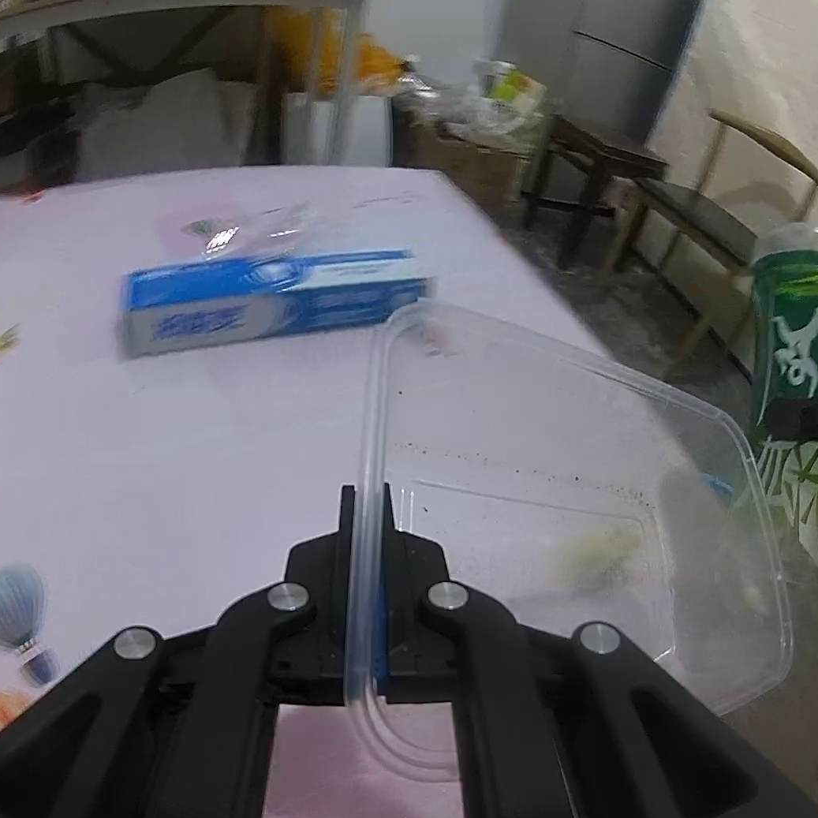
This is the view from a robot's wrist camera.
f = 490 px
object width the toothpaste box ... 2.0 in
